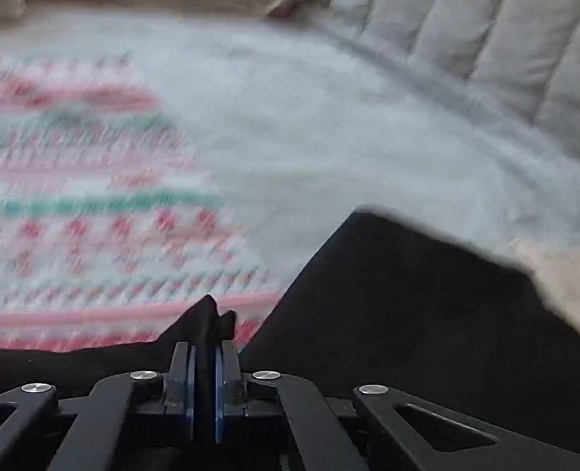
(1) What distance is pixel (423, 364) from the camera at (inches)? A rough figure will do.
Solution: 9
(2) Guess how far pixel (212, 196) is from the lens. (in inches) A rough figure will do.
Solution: 14
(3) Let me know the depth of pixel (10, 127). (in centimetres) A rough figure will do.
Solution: 35
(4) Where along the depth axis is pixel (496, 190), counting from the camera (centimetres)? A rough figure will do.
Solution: 53
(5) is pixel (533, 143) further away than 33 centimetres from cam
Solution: yes
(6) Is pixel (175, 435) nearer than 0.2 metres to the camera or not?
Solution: yes
